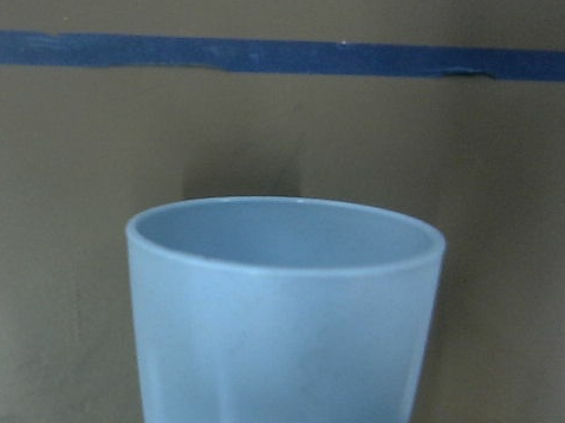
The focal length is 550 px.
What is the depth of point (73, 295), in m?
0.181
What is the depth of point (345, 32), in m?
0.176
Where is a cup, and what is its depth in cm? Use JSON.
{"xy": [286, 359], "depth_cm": 12.7}
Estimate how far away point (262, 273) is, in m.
0.126
